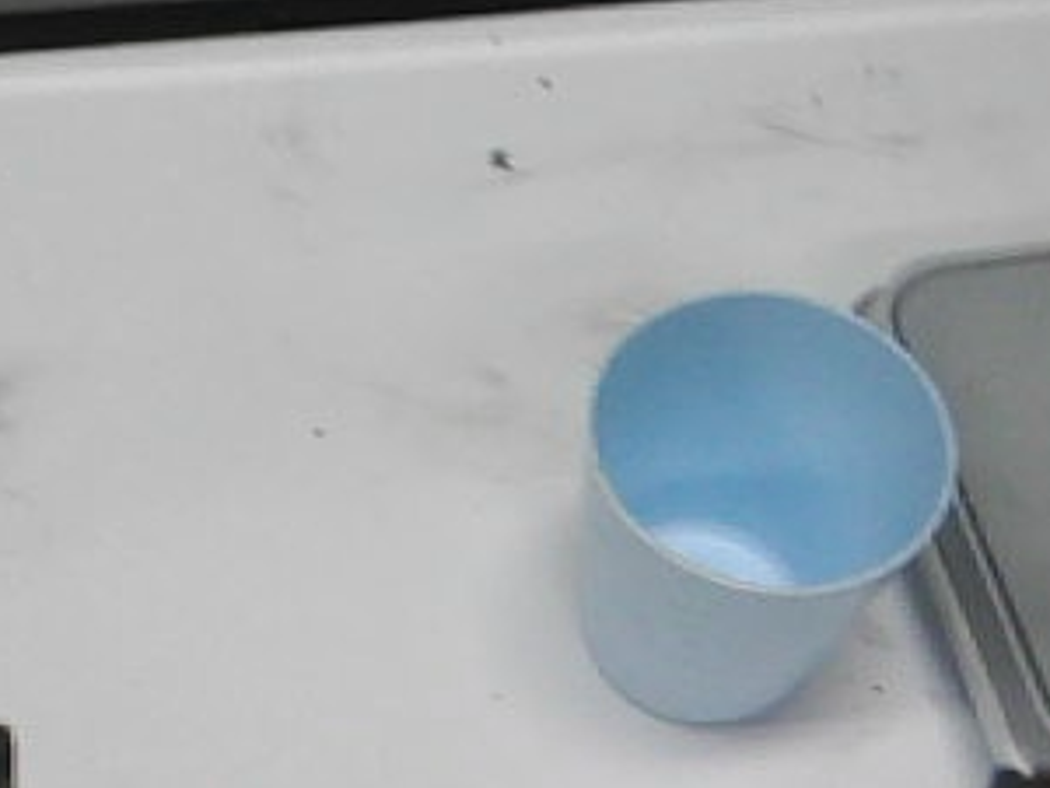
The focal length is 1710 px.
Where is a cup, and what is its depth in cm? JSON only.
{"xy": [771, 446], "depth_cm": 40.2}
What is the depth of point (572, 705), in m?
0.403
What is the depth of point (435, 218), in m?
0.481
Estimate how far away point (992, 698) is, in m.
0.389
